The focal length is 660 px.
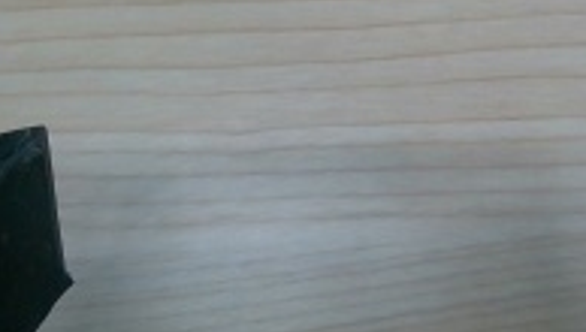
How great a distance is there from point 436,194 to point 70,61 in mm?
83

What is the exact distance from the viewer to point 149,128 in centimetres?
13.4

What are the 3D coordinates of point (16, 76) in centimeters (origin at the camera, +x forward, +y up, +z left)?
(14.2, 1.9, 5.9)

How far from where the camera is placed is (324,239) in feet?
0.395

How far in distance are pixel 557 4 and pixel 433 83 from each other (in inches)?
1.48

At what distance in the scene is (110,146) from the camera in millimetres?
132

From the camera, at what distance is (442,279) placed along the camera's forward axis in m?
0.116

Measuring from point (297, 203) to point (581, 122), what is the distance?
0.196 ft

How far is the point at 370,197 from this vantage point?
0.124m

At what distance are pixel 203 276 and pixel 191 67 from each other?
47 millimetres

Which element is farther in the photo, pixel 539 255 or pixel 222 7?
pixel 222 7

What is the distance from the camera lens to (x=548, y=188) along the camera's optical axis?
0.123 metres

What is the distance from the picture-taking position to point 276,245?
0.396 feet

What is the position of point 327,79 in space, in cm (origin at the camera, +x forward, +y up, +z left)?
(13.8, 1.8, -0.7)

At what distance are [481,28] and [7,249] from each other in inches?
4.21

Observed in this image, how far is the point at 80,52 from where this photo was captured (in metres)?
0.144

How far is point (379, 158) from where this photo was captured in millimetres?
128

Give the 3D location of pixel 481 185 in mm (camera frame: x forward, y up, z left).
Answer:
(124, -4, -36)

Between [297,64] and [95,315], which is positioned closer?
[95,315]

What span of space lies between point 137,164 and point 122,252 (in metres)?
0.018

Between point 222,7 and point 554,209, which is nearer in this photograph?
point 554,209
